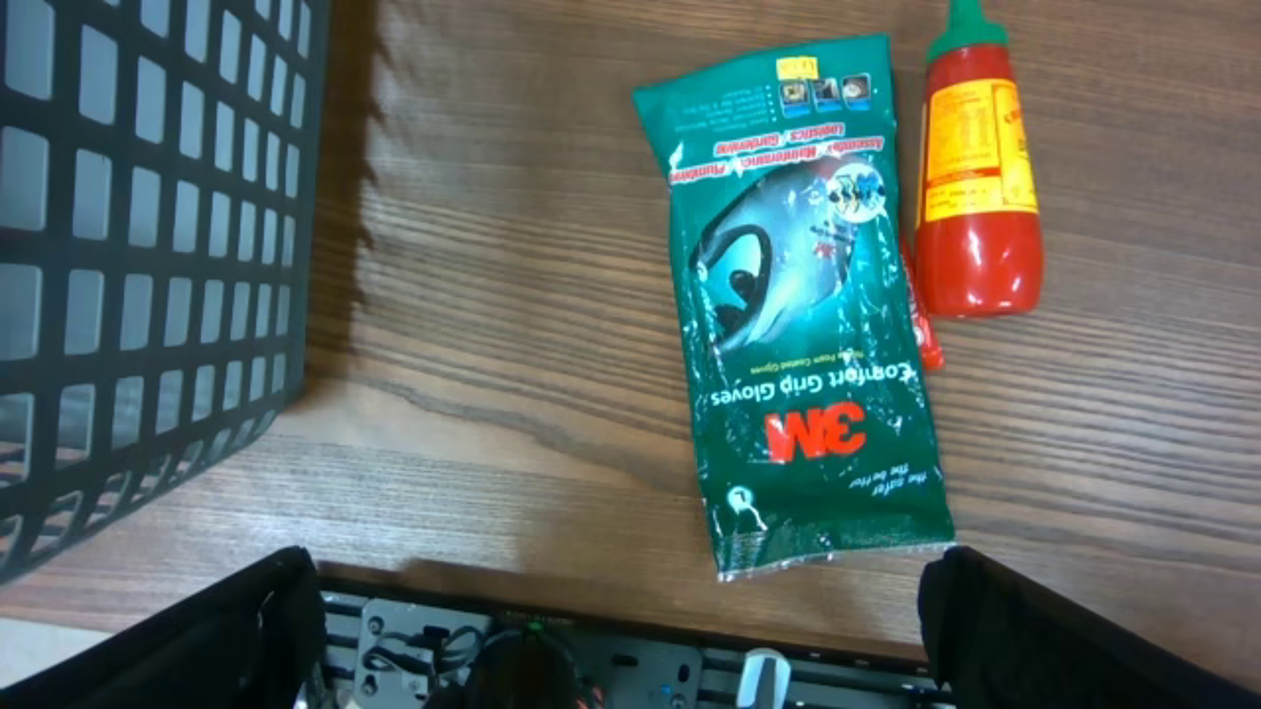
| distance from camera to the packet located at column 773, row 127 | 340 millimetres |
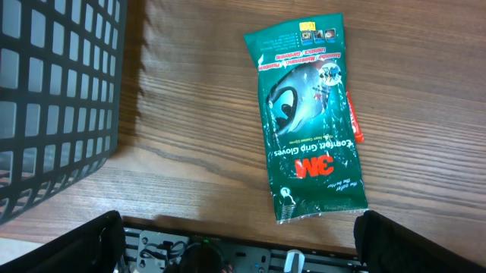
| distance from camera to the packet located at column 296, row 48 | 340 millimetres |
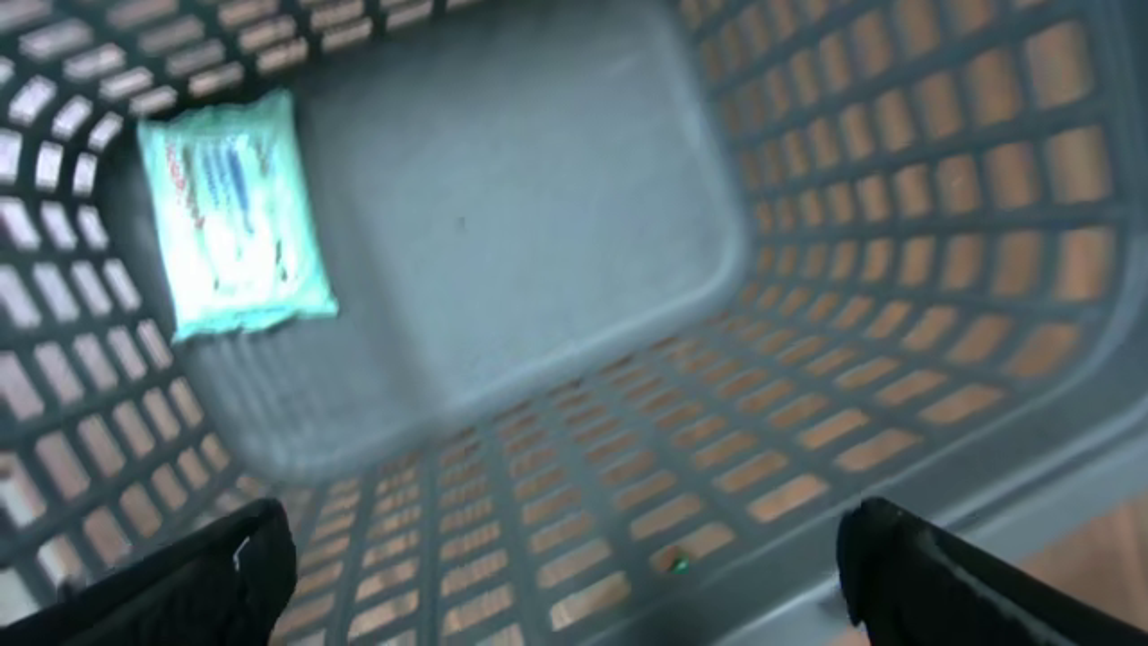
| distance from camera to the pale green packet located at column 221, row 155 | 322 millimetres |
